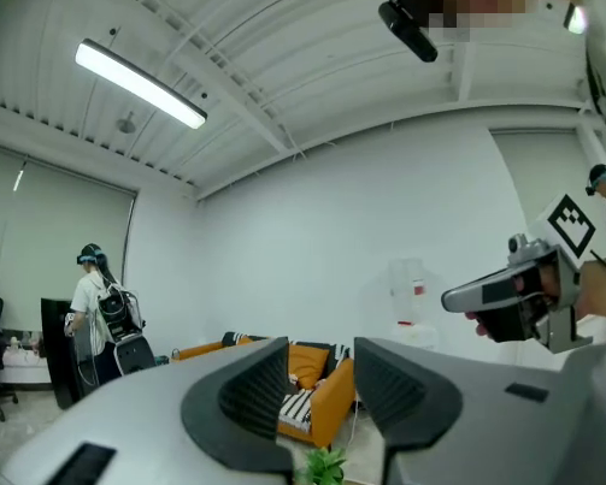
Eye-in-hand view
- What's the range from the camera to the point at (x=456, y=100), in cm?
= 114.3
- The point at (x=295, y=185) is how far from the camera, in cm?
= 214.2
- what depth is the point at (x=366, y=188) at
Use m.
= 1.688
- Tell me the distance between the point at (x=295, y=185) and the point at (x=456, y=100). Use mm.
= 1970
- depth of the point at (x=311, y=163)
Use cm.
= 209.8
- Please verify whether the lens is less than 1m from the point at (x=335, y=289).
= no
